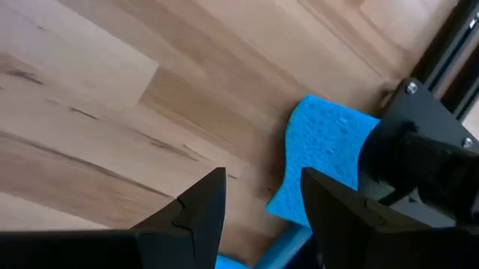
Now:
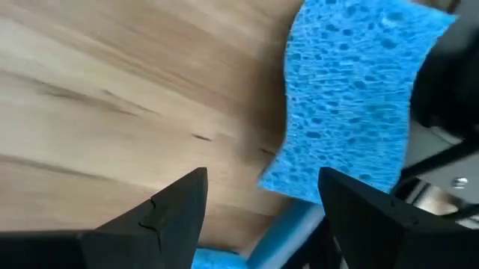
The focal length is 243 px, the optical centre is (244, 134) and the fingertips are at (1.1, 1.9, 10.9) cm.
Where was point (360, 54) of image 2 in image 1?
[328, 135]
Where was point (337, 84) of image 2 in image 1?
[315, 151]
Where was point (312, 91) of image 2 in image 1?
[301, 154]
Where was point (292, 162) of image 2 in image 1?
[287, 196]
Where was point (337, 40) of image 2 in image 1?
[316, 127]
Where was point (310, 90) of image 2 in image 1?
[300, 153]
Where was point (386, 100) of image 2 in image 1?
[344, 162]
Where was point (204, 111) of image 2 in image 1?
[236, 161]
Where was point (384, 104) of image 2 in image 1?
[342, 164]
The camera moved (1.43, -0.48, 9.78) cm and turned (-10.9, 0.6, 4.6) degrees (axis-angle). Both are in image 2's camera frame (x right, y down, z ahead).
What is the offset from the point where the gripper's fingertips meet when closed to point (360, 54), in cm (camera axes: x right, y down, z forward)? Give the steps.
Same point in image 1: (328, 135)
Lens distortion: small
Corrected for the turn = (328, 135) rotated by (10.9, -0.6, -4.6) degrees = (325, 82)
Shift in x = 325 - 360 = -35 px
Pixels from centre = 325 - 244 = 81 px
Depth = (focal length · move right - pixels from centre · move ahead) / shift = (243 · 1.43 - 81 · 9.78) / (-35) = (347.49 - 792.18) / (-35) = -444.69 / (-35) = 12.7 cm
Right of the camera = (x - centre x) · depth / focal length = (360 - 244) · 12.7 / 243 = 6.1 cm
Down from the camera = (y - centre y) · depth / focal length = (54 - 134) · 12.7 / 243 = -4.2 cm
Offset = (right, down, depth) - fingertips = (6.1, -4.2, 12.7) - (1.1, 1.9, 10.9) = (5.0, -6.1, 1.8) cm
Would the fingertips close on that exact spot? no
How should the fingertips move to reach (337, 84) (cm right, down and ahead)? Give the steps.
Same point in image 1: (315, 151)
Lens distortion: small
Corrected for the turn = (315, 151) rotated by (10.9, -0.6, -4.6) degrees = (312, 99)
Shift in x = 312 - 337 = -25 px
Pixels from centre = 312 - 244 = 68 px
Depth = (focal length · move right - pixels from centre · move ahead) / shift = (243 · 1.43 - 68 · 9.78) / (-25) = (347.49 - 665.04) / (-25) = -317.55 / (-25) = 12.7 cm
Right of the camera = (x - centre x) · depth / focal length = (337 - 244) · 12.7 / 243 = 4.9 cm
Down from the camera = (y - centre y) · depth / focal length = (84 - 134) · 12.7 / 243 = -2.6 cm
Offset = (right, down, depth) - fingertips = (4.9, -2.6, 12.7) - (1.1, 1.9, 10.9) = (3.8, -4.5, 1.8) cm
Would the fingertips close on that exact spot? no
